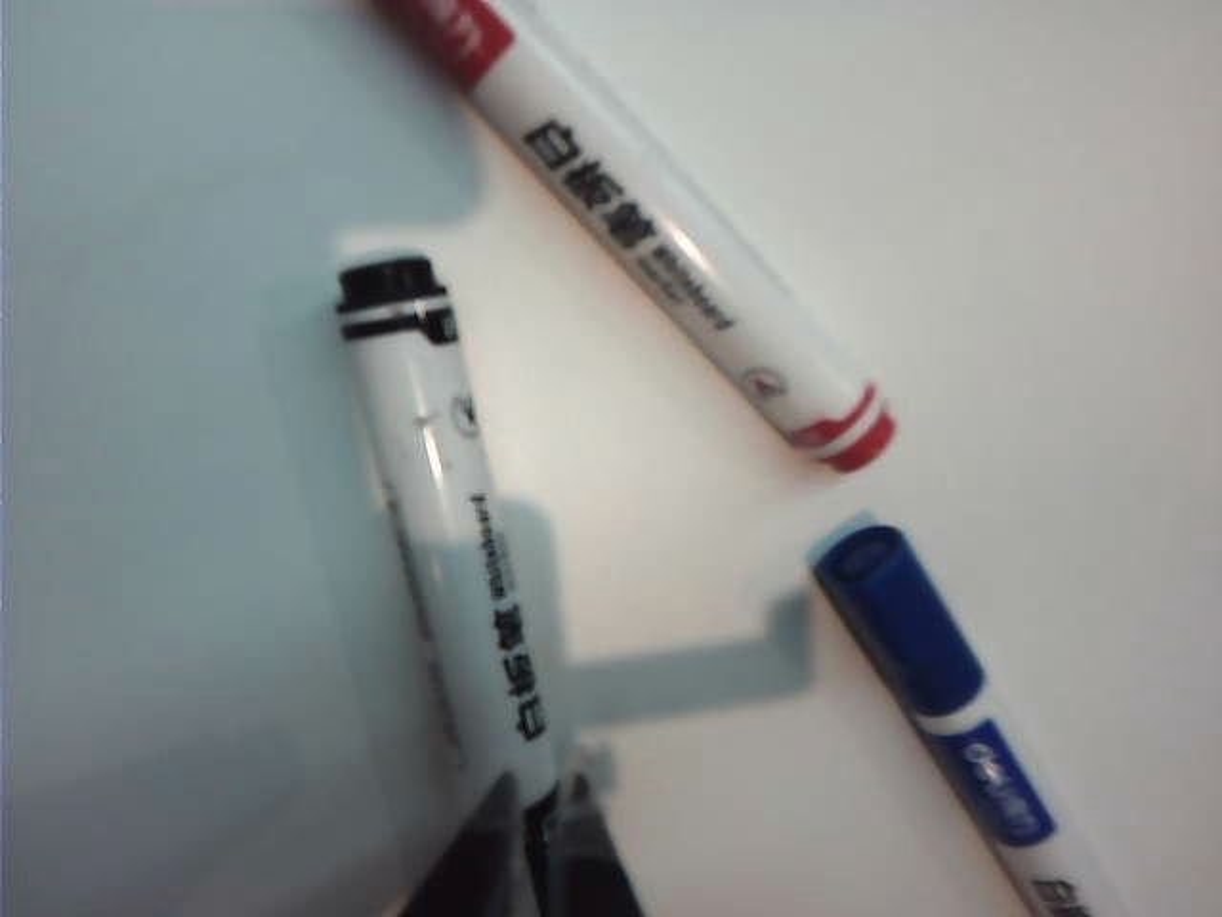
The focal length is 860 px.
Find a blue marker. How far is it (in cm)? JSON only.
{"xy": [871, 577], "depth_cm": 13.8}
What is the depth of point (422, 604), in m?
0.123
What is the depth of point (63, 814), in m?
0.122
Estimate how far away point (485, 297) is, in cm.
12.9
